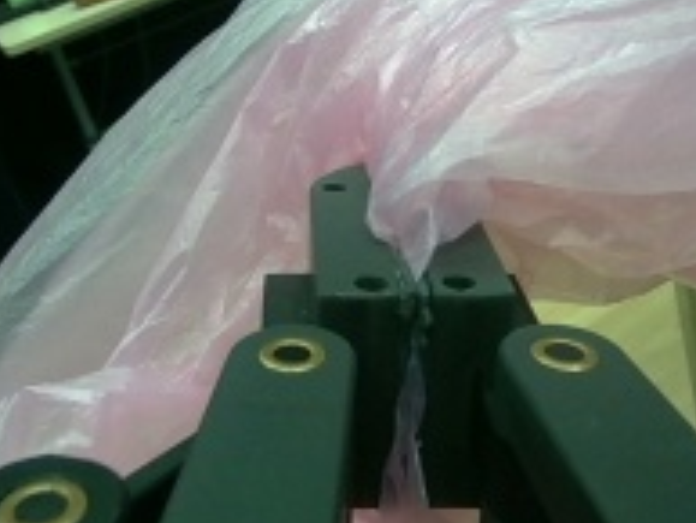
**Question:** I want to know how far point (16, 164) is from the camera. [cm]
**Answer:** 163.1 centimeters

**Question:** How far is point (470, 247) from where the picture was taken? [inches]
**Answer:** 3.8 inches

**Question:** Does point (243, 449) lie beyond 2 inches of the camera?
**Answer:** yes

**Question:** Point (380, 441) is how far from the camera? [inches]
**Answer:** 3.6 inches

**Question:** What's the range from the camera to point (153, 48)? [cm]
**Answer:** 198.5 centimeters

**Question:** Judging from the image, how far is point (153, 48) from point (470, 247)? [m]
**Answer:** 2.037 meters

